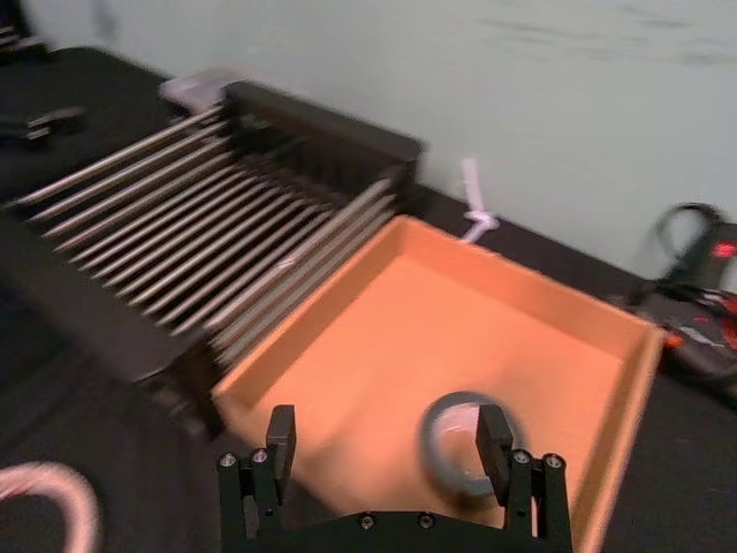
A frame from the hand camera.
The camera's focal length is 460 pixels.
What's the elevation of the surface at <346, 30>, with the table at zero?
12.6 cm
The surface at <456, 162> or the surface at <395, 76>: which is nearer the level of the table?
the surface at <456, 162>
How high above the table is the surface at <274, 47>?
8.8 cm
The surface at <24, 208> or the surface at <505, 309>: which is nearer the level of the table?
the surface at <505, 309>
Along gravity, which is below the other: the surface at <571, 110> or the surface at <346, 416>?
the surface at <346, 416>
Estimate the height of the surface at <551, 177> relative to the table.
5.3 cm
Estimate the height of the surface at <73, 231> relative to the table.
3.5 cm
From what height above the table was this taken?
26.3 cm
